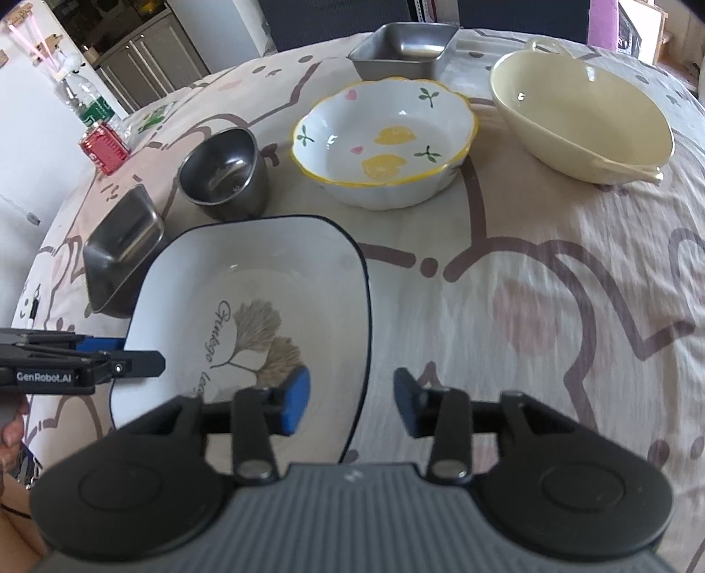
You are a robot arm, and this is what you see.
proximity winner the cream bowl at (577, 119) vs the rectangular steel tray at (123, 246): The cream bowl.
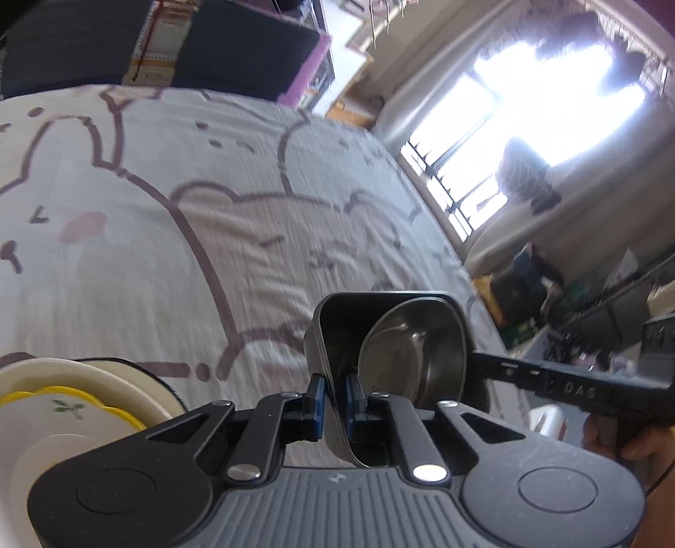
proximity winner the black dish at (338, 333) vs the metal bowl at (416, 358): The black dish.
